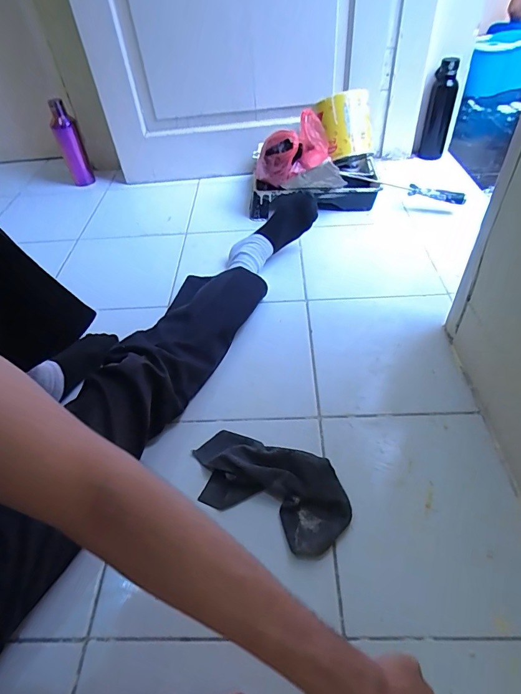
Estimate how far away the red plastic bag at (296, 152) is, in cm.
100.0
